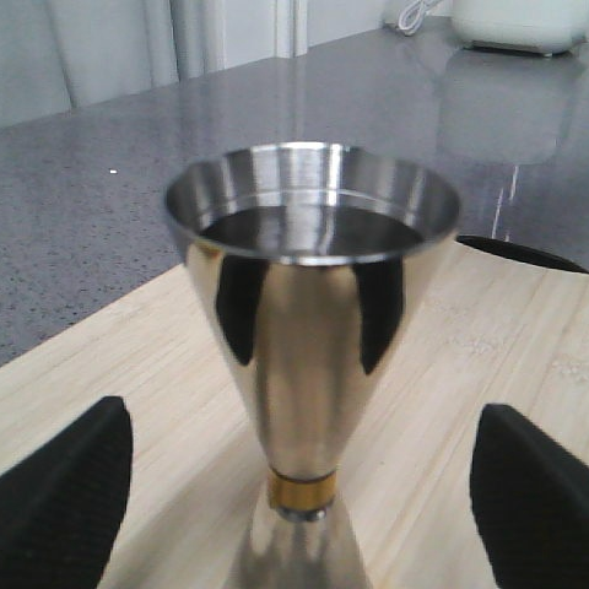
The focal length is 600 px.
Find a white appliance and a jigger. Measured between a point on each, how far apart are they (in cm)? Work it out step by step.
White appliance: pixel (545, 27), depth ≈ 86.2 cm
Jigger: pixel (311, 244), depth ≈ 10.4 cm
Gap in the image plane ≈ 47.6 cm
Depth gap = 86.2 - 10.4 = 75.8 cm
Total distance = √(gap in the image plane² + depth gap²) = √(47.6² + 75.8²) = 89.5 cm
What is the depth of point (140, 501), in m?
0.186
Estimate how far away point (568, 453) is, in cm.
9.4
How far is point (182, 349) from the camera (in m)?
0.248
